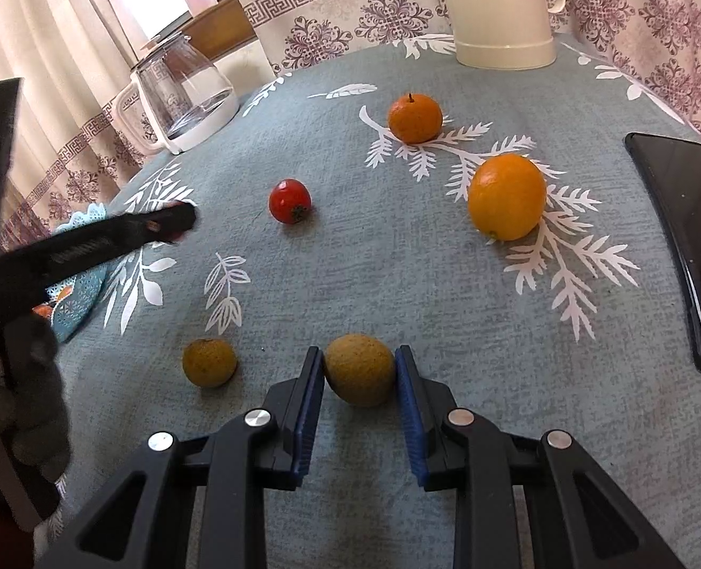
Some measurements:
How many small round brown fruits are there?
Two
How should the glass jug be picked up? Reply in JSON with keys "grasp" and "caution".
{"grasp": "hold it by the handle and keep it upright", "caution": "the glass could break, and any contents could spill or be hot"}
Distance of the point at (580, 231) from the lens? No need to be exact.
5 inches
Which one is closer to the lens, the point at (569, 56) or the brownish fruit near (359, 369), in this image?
the brownish fruit near (359, 369)
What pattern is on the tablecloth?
White leafy sprigs
